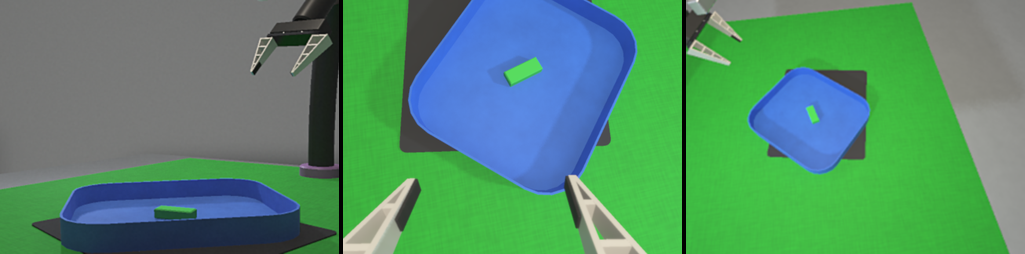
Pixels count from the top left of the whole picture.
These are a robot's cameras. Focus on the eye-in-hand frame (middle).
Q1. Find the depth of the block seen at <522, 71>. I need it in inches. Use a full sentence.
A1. The block seen at <522, 71> has a depth from the camera of 12.4in.

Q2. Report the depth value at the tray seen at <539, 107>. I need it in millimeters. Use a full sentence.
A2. Looking through the camera, the tray seen at <539, 107> is about 322mm away.

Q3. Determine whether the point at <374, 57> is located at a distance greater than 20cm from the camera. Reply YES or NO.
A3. YES

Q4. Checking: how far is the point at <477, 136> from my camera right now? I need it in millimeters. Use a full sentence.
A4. The depth of the point at <477, 136> is 306mm.

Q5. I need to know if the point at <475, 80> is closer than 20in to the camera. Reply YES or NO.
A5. YES

